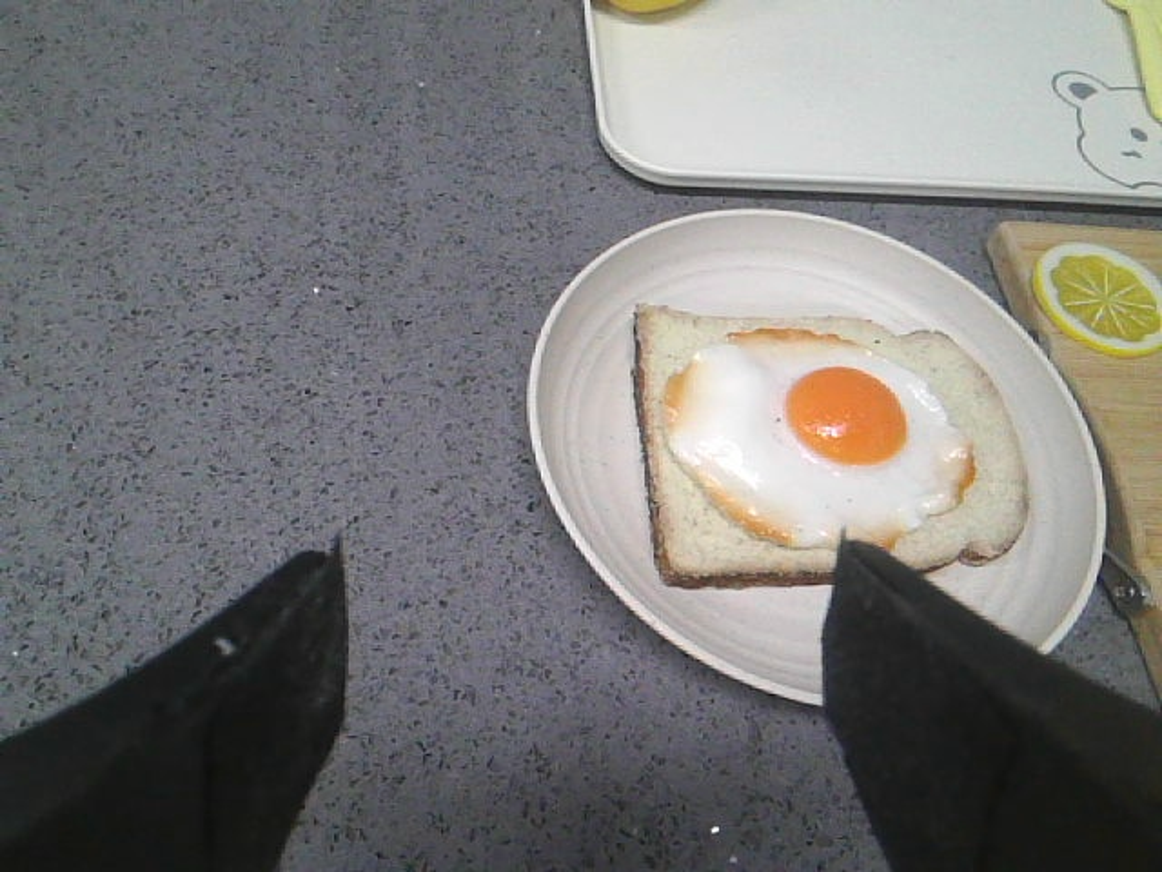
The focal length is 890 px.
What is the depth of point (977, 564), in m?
0.30
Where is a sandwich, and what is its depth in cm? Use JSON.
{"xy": [827, 445], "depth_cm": 29.9}
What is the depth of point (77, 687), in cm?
25.3
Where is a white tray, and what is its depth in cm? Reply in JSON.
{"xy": [854, 93], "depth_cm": 45.5}
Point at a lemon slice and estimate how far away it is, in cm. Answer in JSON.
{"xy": [1099, 297], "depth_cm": 36.6}
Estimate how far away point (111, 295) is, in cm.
33.0
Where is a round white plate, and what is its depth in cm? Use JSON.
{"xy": [600, 389], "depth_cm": 32.8}
